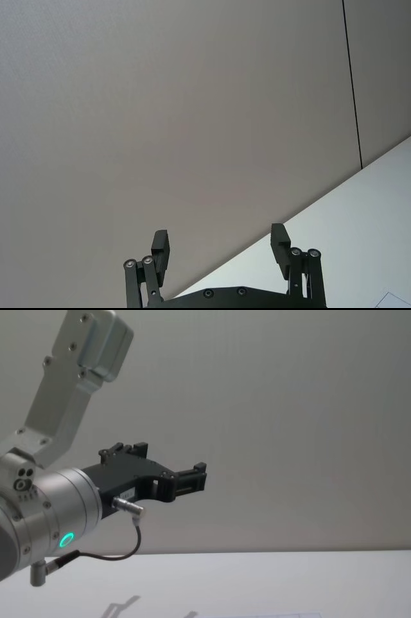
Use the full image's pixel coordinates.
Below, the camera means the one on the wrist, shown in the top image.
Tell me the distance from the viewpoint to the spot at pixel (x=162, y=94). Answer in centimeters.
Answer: Roughly 31.9 cm from the viewpoint.
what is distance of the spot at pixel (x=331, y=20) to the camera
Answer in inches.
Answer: It's 16.8 in away.
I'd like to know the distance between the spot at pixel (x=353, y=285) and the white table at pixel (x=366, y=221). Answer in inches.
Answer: Looks like 4.7 in.
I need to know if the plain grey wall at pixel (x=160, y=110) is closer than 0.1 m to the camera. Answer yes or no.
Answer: No.
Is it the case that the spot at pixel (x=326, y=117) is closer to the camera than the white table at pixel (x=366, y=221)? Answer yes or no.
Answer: No.
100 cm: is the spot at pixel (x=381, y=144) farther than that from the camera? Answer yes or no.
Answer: No.
